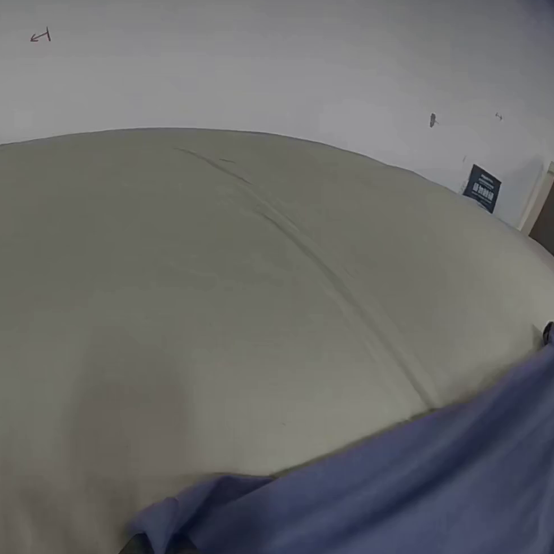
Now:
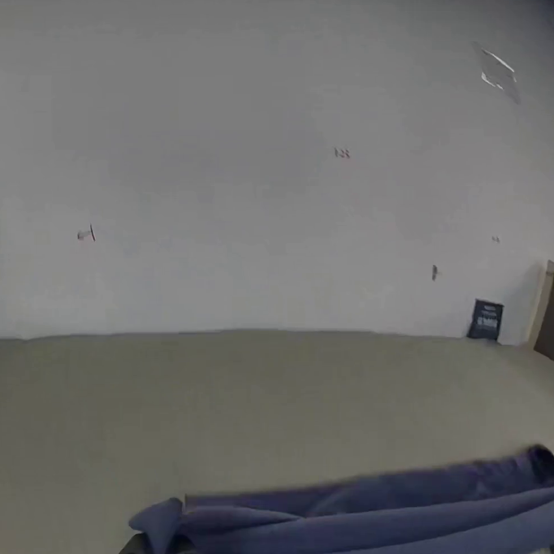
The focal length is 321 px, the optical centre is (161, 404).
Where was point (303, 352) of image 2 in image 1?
[286, 148]
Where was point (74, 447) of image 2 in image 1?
[6, 194]
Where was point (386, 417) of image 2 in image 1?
[390, 200]
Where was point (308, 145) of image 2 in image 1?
out of view
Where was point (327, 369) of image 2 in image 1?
[315, 160]
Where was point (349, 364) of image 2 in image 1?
[339, 164]
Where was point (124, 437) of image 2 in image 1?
[70, 179]
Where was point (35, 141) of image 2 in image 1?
out of view
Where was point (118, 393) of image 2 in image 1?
[66, 158]
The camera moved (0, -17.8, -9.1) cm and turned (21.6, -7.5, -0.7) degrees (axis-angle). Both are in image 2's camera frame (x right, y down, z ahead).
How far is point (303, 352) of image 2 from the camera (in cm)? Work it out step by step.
In image 1: (286, 148)
Lens distortion: too large to triangulate
Depth by eye ~ 66.4 cm
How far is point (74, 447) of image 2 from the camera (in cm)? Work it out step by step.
In image 1: (6, 194)
Lens distortion: too large to triangulate
Depth by eye ~ 46.5 cm
